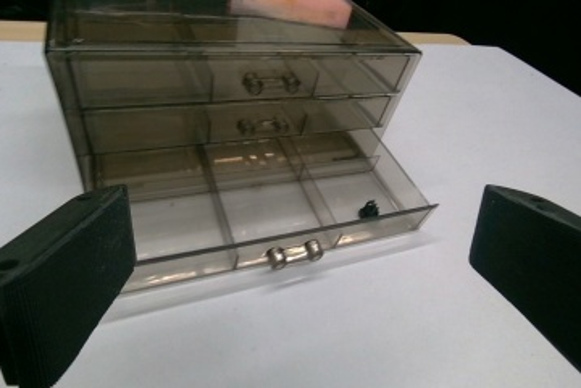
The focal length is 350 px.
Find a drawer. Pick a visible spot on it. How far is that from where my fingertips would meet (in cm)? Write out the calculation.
Where the fingertips would meet: at (310, 200), depth ≈ 11.2 cm
Drawer: at (133, 128), depth ≈ 21.1 cm
Forward = object depth - fingertip depth = 21.1 - 11.2 = 9.9 cm
Right of the fingertips ≈ -9.8 cm
Down from the fingertips ≈ -4.2 cm
Total distance = sqrt(forward^2 + right^2 + down^2) = sqrt(9.9^2 + (-9.8)^2 + (-4.2)^2) = 14.5 cm
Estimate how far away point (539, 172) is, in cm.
36.7
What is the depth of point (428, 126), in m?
0.384
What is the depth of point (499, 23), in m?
1.047
